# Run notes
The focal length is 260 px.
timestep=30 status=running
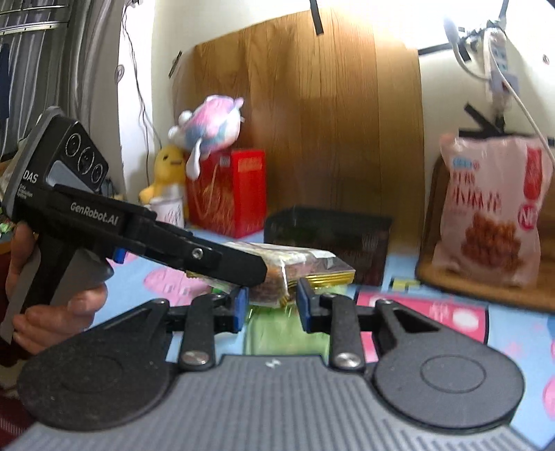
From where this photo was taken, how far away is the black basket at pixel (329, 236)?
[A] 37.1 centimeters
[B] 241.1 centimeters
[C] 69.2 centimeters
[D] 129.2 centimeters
[A] 37.1 centimeters

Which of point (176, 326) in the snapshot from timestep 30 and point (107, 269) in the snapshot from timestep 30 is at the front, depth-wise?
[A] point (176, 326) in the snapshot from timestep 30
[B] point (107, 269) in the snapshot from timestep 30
[A] point (176, 326) in the snapshot from timestep 30

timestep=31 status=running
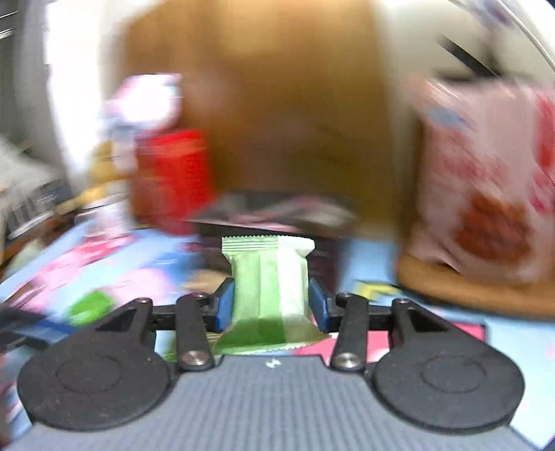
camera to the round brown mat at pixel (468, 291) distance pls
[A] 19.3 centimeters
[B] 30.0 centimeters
[A] 19.3 centimeters

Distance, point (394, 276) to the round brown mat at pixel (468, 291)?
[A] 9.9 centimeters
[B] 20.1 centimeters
[A] 9.9 centimeters

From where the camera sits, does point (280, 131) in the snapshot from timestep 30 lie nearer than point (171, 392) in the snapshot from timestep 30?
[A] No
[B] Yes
[A] No

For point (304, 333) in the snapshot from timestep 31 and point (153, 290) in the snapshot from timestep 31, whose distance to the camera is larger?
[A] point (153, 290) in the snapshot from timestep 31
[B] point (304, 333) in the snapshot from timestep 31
[A] point (153, 290) in the snapshot from timestep 31

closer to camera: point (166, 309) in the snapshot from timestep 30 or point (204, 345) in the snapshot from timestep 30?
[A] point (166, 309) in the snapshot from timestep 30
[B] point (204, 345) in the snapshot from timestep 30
[B] point (204, 345) in the snapshot from timestep 30

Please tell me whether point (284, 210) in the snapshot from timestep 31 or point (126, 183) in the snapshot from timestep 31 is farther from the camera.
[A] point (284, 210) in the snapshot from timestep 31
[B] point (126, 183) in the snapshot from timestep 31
[B] point (126, 183) in the snapshot from timestep 31

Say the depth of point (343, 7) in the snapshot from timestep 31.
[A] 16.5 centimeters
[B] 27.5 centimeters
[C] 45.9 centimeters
[B] 27.5 centimeters

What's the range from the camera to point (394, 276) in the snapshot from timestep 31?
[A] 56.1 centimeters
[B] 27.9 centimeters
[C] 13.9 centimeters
[B] 27.9 centimeters

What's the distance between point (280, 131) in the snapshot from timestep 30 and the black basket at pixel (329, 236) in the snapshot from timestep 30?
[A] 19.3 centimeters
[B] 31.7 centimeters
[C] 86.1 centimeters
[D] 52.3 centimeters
[B] 31.7 centimeters

